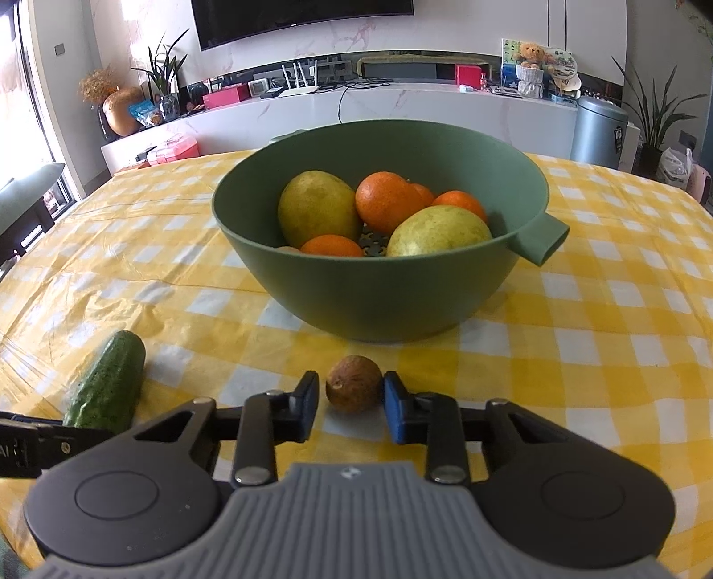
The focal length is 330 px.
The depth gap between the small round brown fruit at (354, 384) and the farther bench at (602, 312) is 4.8cm.
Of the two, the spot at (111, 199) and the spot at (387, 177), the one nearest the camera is the spot at (387, 177).
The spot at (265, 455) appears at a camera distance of 6.4cm.
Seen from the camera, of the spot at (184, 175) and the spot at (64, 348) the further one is the spot at (184, 175).
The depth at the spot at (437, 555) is 3.7cm.
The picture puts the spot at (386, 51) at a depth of 140.5cm.
